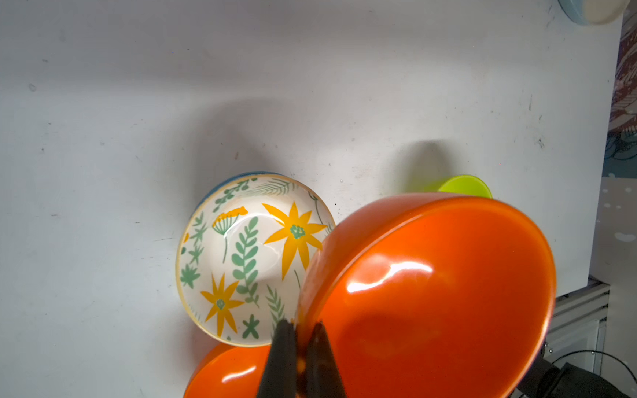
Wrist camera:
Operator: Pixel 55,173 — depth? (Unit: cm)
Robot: 19.8
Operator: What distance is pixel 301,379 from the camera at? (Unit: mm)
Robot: 80
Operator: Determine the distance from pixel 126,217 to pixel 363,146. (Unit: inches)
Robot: 10.3
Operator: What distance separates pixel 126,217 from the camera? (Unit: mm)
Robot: 222
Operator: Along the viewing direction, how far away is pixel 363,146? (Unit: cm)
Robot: 30.5
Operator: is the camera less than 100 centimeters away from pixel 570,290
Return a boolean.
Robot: True
